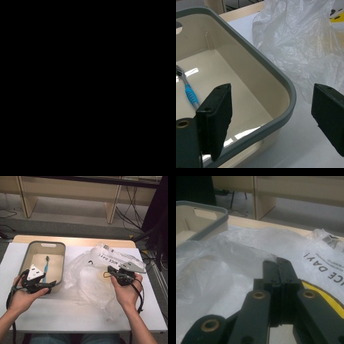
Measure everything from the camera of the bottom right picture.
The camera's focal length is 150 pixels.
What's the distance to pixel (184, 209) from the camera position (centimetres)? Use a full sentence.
Measured from the camera, pixel (184, 209) is 43.7 cm away.

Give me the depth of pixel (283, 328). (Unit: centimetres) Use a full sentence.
Pixel (283, 328) has a depth from the camera of 23.6 cm.

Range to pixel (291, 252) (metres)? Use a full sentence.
Relative to the camera, pixel (291, 252) sits at a depth of 0.337 m.

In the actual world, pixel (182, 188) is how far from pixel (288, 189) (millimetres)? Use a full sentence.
The estimated distance from pixel (288, 189) to pixel (182, 188) is 997 mm.

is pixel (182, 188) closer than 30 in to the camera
nope

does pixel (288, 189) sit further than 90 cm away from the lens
yep

